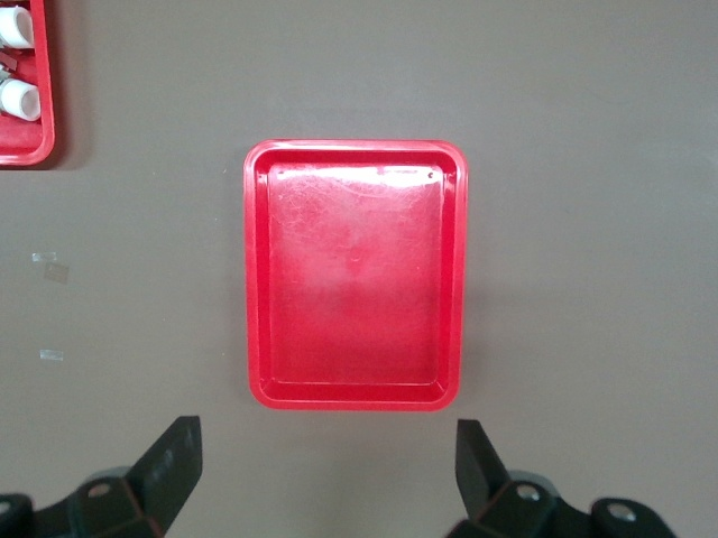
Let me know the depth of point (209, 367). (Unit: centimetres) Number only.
57.4
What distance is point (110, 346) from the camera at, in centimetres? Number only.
57.2
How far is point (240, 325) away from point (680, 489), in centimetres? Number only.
63.6
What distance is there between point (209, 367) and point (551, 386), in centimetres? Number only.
45.4
